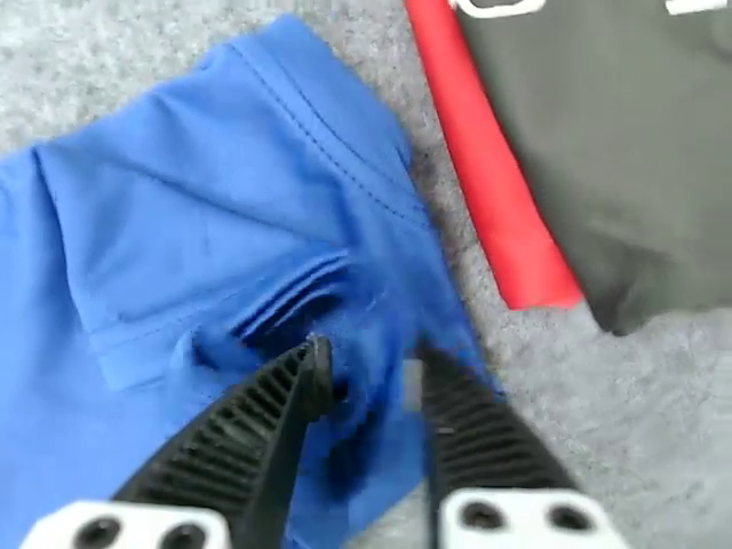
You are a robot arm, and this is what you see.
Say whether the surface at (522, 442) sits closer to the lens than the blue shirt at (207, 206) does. yep
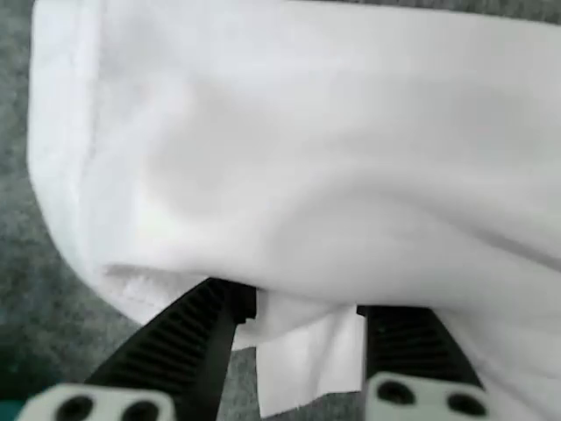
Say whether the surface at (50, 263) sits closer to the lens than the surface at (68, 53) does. nope
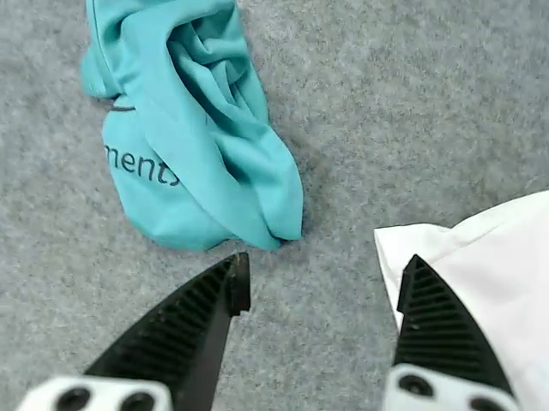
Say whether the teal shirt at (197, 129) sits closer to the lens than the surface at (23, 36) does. yep
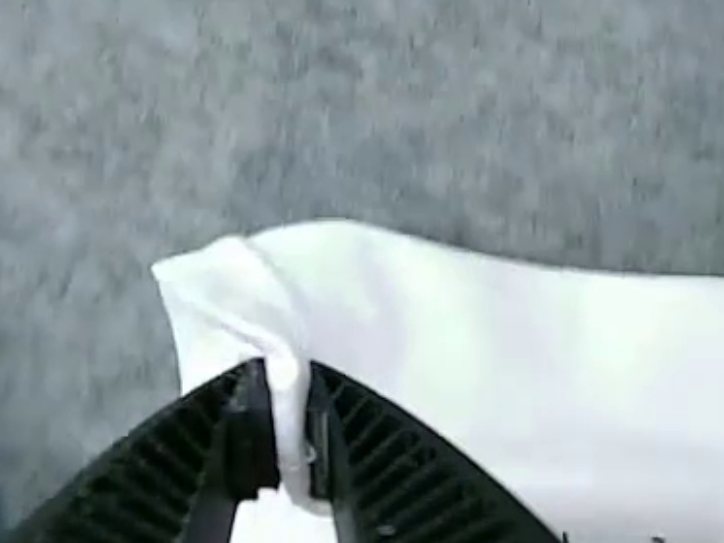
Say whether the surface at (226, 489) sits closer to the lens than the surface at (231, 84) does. yep
